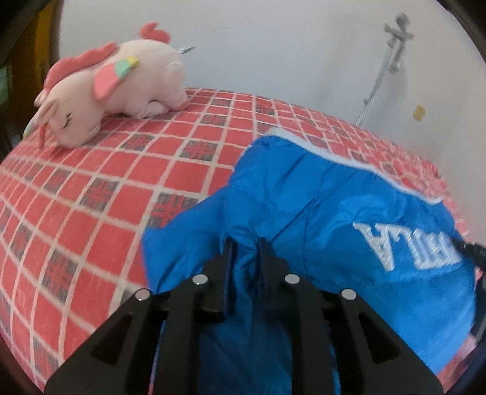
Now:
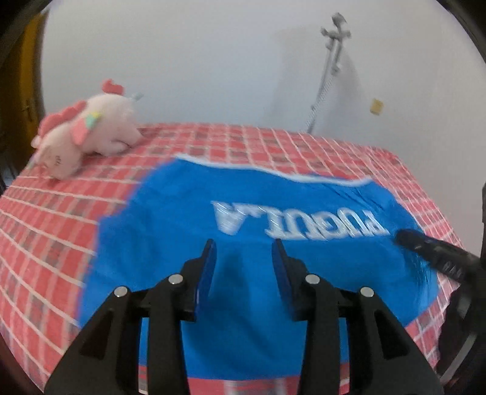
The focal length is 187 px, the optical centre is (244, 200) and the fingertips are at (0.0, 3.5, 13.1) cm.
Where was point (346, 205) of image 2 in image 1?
[436, 228]
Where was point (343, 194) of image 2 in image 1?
[431, 215]
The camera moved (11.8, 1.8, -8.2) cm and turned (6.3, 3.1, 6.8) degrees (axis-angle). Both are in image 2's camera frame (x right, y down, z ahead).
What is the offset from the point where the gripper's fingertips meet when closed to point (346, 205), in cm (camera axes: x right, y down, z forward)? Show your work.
Same point in image 1: (436, 228)
Lens distortion: too large to triangulate
Estimated depth ≈ 24.0 cm
Right of the camera ≈ 14.7 cm
Down from the camera ≈ 0.8 cm
Offset = (right, down, depth) - fingertips = (14.7, 0.8, 24.0) - (0.0, 3.5, 13.1) = (14.7, -2.7, 10.9) cm
If I closed now, would that point be between the fingertips? no
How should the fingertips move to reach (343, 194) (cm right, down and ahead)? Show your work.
Same point in image 1: (431, 215)
Lens distortion: too large to triangulate
Estimated depth ≈ 26.1 cm
Right of the camera ≈ 15.3 cm
Down from the camera ≈ -0.9 cm
Offset = (right, down, depth) - fingertips = (15.3, -0.9, 26.1) - (0.0, 3.5, 13.1) = (15.3, -4.4, 13.0) cm
If I closed now, would that point be between the fingertips? no
